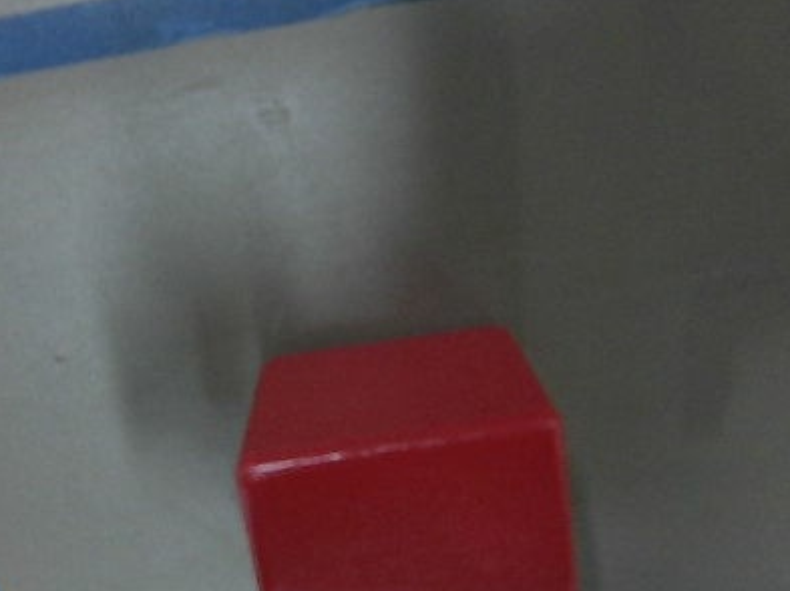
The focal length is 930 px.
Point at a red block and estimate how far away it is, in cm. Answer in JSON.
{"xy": [407, 489], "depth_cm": 14.0}
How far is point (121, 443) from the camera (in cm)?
18.9
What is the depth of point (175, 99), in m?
0.17
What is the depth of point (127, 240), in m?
0.18
